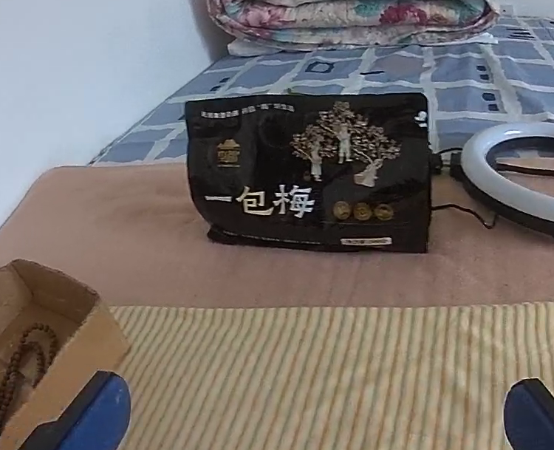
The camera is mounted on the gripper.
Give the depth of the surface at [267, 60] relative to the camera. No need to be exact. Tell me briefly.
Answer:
From the viewpoint of this photo, the surface at [267, 60] is 110 centimetres away.
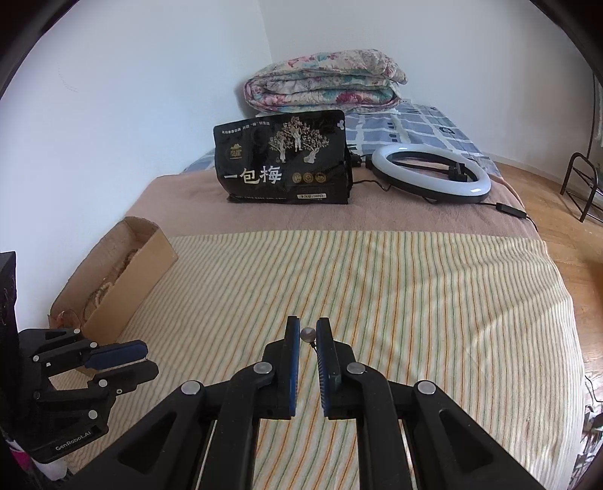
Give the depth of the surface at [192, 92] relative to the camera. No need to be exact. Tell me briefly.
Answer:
From the viewpoint of this photo, the surface at [192, 92] is 65 centimetres away.
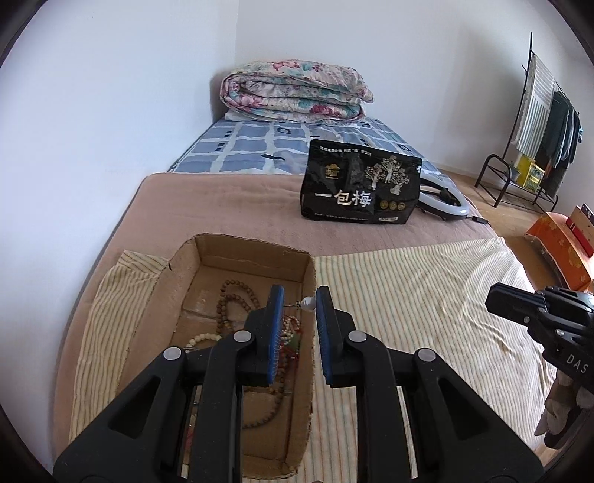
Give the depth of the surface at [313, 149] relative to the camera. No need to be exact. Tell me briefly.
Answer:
From the viewpoint of this photo, the surface at [313, 149] is 38 centimetres away.
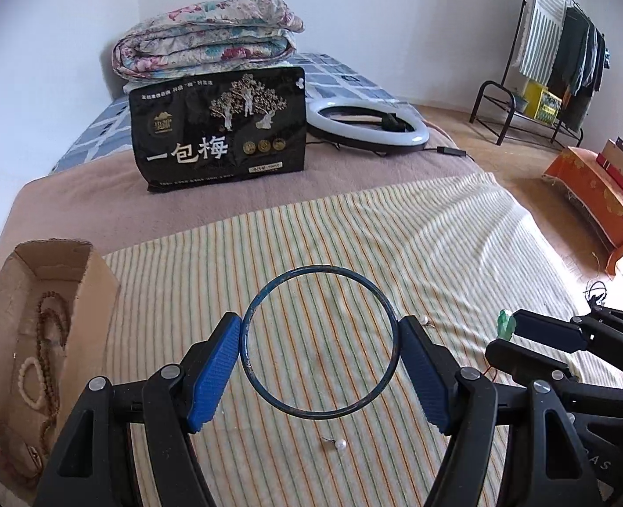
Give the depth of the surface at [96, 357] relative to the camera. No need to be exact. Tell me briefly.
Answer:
From the viewpoint of this photo, the surface at [96, 357] is 17 centimetres away.
